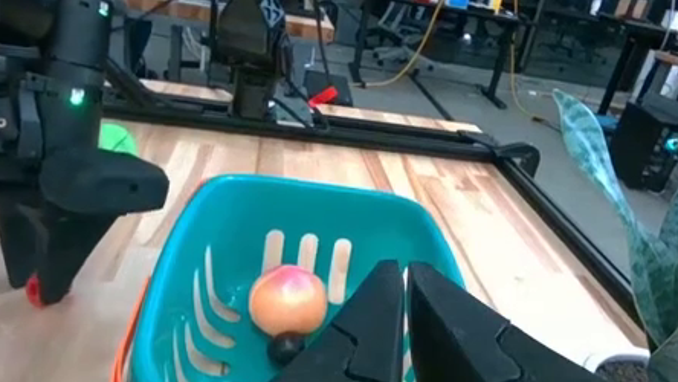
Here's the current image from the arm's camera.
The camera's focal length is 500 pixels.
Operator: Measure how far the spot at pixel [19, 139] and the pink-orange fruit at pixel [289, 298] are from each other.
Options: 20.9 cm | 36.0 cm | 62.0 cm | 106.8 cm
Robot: 20.9 cm
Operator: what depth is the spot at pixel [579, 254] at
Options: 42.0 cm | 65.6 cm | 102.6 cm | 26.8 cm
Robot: 65.6 cm
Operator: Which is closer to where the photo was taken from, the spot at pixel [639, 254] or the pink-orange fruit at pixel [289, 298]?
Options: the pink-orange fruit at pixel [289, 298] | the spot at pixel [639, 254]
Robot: the spot at pixel [639, 254]
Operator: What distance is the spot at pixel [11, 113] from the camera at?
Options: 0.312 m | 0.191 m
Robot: 0.312 m
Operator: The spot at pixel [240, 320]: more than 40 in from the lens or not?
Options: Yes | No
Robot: No
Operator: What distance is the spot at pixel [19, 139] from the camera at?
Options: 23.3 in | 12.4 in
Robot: 12.4 in
